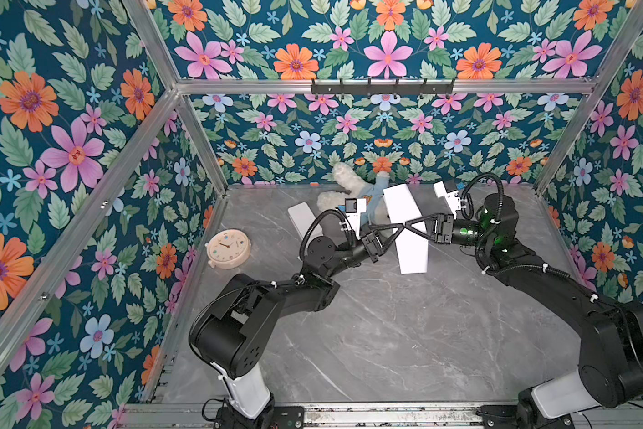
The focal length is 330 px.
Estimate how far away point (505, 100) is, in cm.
100.7
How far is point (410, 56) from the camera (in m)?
0.895
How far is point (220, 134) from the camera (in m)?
1.082
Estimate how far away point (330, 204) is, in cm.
109.9
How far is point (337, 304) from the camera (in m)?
0.940
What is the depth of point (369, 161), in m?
1.178
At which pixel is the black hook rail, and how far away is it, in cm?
(341, 89), 93.5 cm
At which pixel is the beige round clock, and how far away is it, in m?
(227, 248), 1.023 m
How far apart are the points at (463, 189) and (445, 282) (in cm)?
35.3
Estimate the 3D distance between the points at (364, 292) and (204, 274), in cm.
49.7
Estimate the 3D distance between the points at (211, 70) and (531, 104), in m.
0.938
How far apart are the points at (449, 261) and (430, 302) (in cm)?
15.2
